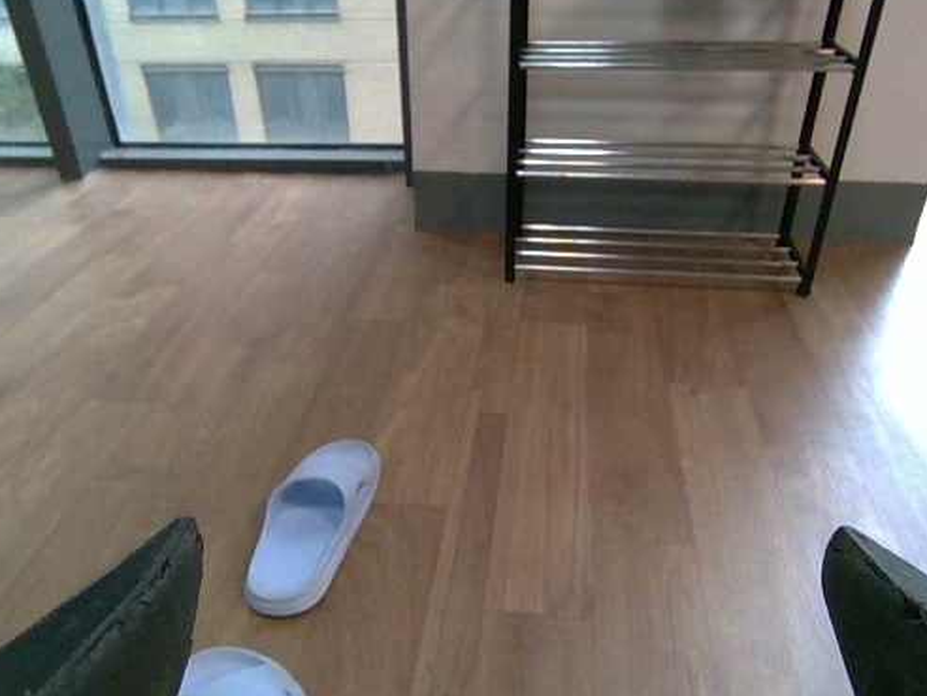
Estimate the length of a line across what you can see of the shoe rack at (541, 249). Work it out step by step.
Physical span ≈ 54.8 cm
Edge pixels: (510, 98), (858, 105)
Span in the image = sqrt((858 - 510)^2 + (105 - 98)^2) = 348 px
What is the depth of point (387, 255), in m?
1.432
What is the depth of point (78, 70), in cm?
183.2
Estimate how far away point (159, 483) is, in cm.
87.6
